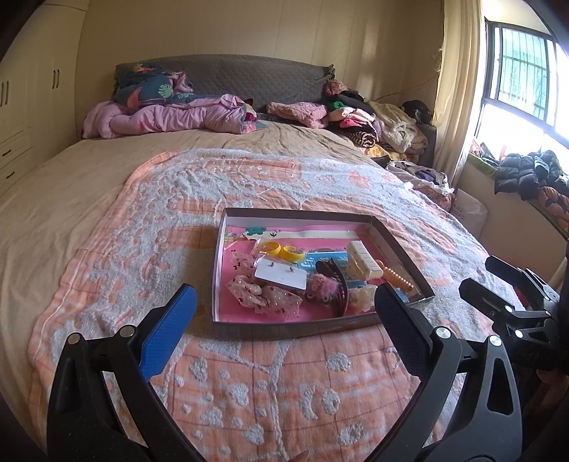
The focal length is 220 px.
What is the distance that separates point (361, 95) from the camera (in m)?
2.052

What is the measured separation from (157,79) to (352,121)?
1448mm

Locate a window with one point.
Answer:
(526,78)

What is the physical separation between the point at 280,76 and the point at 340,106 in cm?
63.9

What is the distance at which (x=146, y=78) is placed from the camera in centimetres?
99.2

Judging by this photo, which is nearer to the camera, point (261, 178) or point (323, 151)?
point (261, 178)

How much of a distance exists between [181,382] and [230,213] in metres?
0.283

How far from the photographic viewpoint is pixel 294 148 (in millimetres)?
957

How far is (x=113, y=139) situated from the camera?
93.4 centimetres

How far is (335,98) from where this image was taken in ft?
5.371

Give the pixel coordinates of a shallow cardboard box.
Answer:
[295, 327]

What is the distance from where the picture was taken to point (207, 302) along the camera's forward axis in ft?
0.820

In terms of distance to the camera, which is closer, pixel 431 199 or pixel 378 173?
pixel 378 173

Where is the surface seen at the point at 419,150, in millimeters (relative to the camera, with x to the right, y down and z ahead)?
(1178, -657, 1567)

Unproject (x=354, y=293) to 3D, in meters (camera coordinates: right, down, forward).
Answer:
(0.093, 0.088, 0.267)

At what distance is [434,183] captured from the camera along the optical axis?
1.226m

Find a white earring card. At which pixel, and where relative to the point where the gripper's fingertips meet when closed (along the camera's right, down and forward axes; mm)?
[281, 277], offset (-3, 28, 132)

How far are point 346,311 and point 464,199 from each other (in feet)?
5.588

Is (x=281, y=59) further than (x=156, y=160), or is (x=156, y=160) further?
(x=281, y=59)

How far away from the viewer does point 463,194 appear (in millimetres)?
1285

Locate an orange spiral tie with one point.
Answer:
(398, 279)
